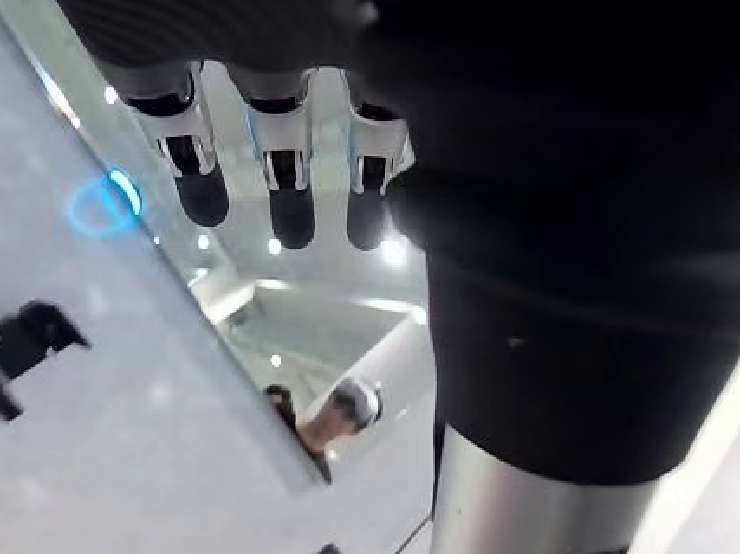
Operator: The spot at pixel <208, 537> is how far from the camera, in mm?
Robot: It's 601 mm away.
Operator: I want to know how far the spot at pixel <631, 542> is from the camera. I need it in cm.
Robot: The depth is 7.9 cm.
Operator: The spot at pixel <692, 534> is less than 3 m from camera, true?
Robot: Yes
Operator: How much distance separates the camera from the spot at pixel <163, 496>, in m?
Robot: 0.563 m from the camera.
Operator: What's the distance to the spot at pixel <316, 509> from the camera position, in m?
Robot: Approximately 0.692 m.
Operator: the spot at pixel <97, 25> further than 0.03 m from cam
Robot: Yes
